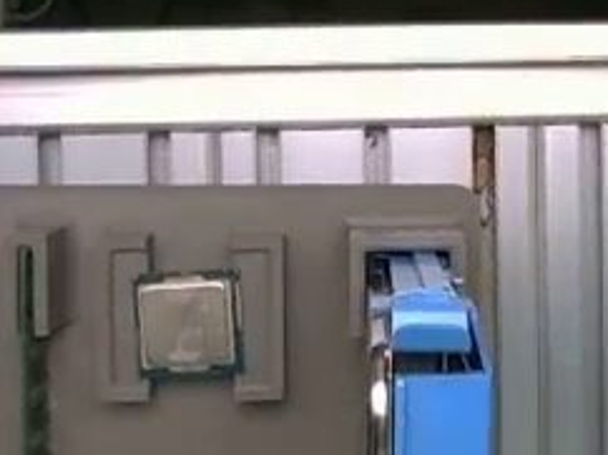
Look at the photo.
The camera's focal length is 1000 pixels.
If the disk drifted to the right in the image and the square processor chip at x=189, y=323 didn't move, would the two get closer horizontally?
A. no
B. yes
A.
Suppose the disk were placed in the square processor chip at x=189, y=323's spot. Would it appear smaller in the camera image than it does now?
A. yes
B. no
A.
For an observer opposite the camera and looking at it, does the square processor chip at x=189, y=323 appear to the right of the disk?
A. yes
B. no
A.
